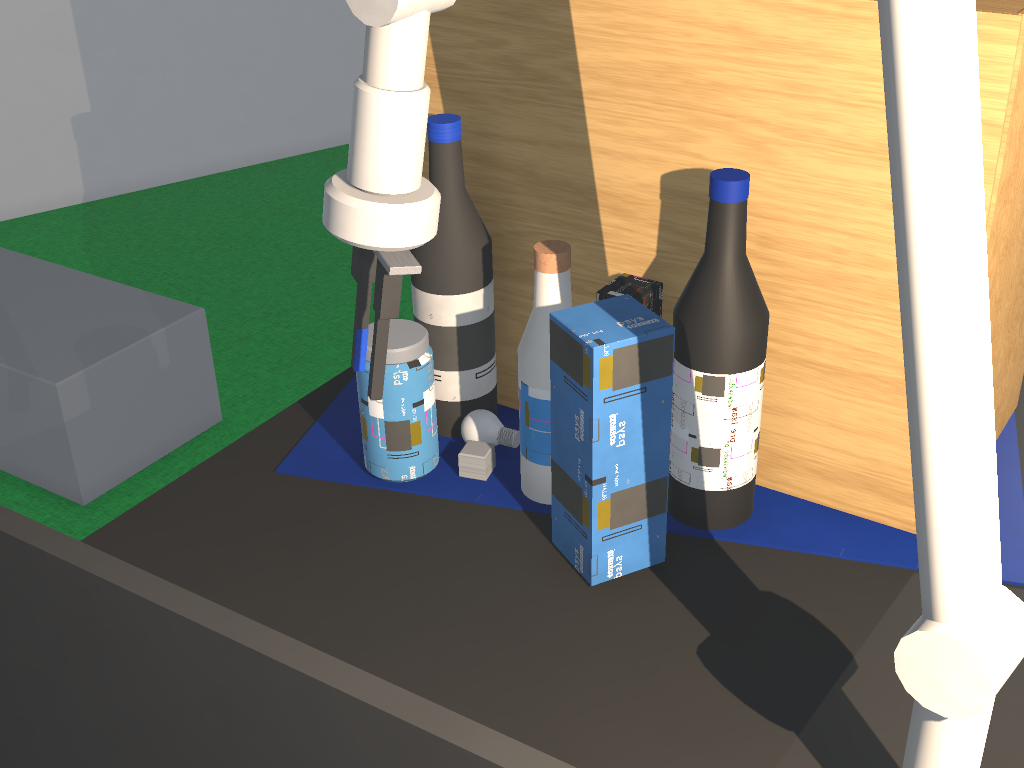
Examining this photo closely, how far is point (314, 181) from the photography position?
165.92 inches

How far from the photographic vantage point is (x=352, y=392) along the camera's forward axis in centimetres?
127.7

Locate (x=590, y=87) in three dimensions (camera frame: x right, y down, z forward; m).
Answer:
(0.065, -0.246, 1.035)

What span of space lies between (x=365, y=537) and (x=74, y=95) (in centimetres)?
330.7

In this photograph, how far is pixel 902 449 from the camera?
1015 mm

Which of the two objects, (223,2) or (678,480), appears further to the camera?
(223,2)

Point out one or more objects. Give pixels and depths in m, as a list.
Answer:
- bottle [718,370]: 0.979 m
- box [610,435]: 0.930 m

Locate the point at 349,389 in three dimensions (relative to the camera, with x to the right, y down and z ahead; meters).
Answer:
(-0.167, 0.006, 1.282)

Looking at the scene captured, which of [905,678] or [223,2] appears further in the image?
[223,2]

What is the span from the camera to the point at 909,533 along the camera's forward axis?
1.043 meters

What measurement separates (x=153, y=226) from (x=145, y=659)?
3.258 metres

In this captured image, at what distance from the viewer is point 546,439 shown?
41.74 inches

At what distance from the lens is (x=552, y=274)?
100.2 centimetres

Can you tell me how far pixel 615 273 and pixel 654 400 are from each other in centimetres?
20.0

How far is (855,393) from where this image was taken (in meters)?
1.017

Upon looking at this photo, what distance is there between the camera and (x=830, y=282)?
98.8 centimetres

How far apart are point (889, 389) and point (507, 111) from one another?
1.319 ft

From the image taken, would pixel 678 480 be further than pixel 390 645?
Yes
